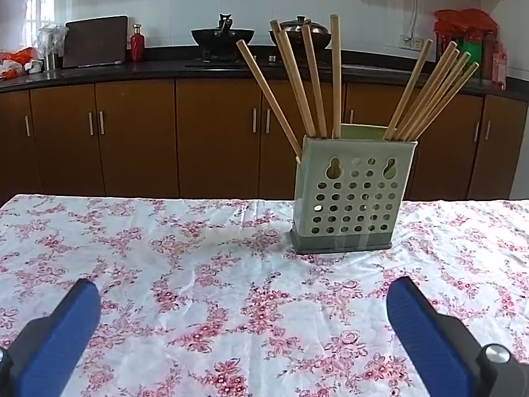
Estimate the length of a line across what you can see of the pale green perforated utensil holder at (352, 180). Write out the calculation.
Actual size ≈ 14.9 cm
Opposite edges: (347, 251), (360, 125)
Size in the image = √((360 − 347)² + (251 − 125)²) = 127 px
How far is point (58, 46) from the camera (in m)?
1.728
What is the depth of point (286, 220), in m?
0.462
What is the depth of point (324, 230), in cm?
38.2
